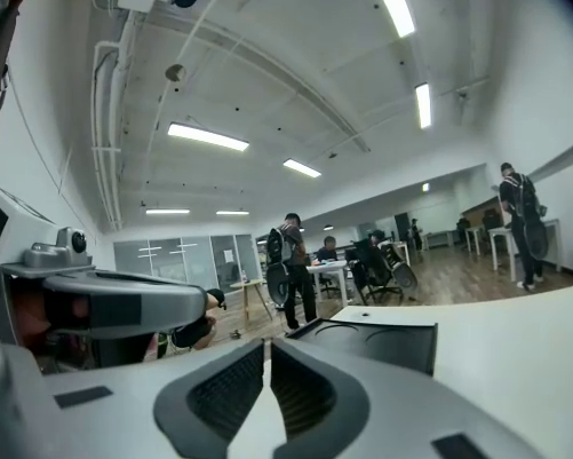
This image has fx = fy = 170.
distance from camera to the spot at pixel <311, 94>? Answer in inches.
97.9 in or so.
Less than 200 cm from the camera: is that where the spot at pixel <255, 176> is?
No.
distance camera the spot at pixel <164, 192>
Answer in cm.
431.3 cm.
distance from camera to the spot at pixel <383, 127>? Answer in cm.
About 348.1 cm from the camera.
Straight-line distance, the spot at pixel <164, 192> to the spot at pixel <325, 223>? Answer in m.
About 5.182 m.
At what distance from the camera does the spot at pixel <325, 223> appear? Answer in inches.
It's roughly 232.5 in from the lens.
